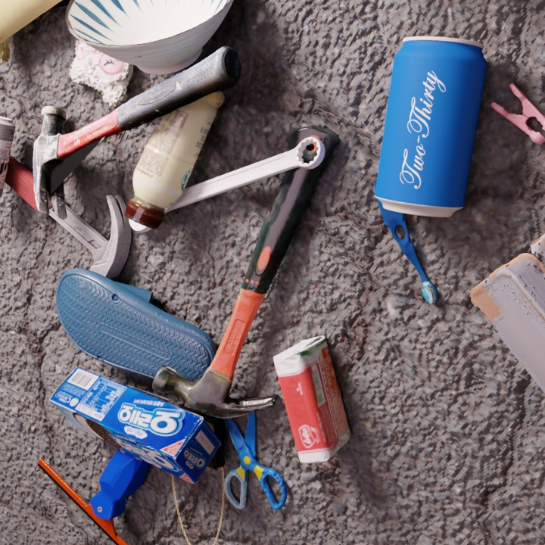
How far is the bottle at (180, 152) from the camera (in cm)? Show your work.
Edges: (199, 98), (141, 232)
Real size ≈ 15.5 cm
Apparent size = √((199 − 141)² + (232 − 98)²) = 146 px
Focal length ≈ 690 px
Distance from the camera = focal length × real size / apparent size = 690 × 15.5 / 146 = 73.3 cm
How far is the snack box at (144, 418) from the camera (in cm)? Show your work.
Edges: (59, 385), (214, 456)
Real size ≈ 19.8 cm
Apparent size = √((214 − 59)² + (456 − 385)²) = 170 px
Distance from the camera = focal length × real size / apparent size = 690 × 19.8 / 170 = 80.4 cm
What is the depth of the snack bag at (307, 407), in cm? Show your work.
Edges: (298, 342), (327, 459)
Real size ≈ 12.3 cm
Apparent size = √((327 − 298)² + (459 − 342)²) = 121 px
Distance from the camera = focal length × real size / apparent size = 690 × 12.3 / 121 = 70.1 cm
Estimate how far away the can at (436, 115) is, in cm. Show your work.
Edges: (444, 37), (415, 215)
Real size ≈ 15.8 cm
Apparent size = √((444 − 415)² + (215 − 37)²) = 180 px
Distance from the camera = focal length × real size / apparent size = 690 × 15.8 / 180 = 60.6 cm
